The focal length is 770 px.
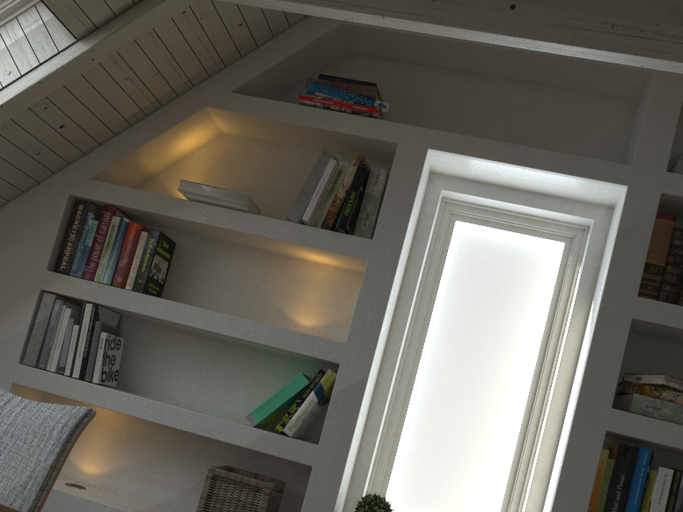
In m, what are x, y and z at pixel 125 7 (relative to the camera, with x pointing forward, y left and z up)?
(2.16, 0.58, 0.66)

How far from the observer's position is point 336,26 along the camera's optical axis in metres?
2.62

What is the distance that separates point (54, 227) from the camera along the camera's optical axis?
259cm

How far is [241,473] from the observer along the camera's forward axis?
7.97 ft

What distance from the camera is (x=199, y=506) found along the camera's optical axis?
224cm

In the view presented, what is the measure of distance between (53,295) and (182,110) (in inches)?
29.4

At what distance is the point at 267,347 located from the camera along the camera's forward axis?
2.47 meters

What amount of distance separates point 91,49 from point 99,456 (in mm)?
1314

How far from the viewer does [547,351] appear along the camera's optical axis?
100 inches

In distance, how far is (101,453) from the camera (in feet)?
8.46

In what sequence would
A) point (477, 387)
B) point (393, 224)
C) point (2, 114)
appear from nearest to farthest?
point (2, 114) < point (393, 224) < point (477, 387)

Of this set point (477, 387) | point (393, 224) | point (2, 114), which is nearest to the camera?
point (2, 114)

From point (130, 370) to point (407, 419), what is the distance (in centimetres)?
97

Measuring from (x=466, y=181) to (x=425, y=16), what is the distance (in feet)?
2.50

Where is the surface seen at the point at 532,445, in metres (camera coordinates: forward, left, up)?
(2.46, -0.62, -0.61)

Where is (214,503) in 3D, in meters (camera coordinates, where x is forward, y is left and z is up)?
(2.25, 0.38, -0.74)

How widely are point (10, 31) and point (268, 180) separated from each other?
921 millimetres

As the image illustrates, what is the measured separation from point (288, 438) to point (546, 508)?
800mm

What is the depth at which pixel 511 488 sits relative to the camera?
246cm

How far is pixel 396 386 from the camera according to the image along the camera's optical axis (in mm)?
2564

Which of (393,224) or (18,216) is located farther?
(18,216)

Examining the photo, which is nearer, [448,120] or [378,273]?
[378,273]

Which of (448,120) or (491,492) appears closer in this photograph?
(491,492)
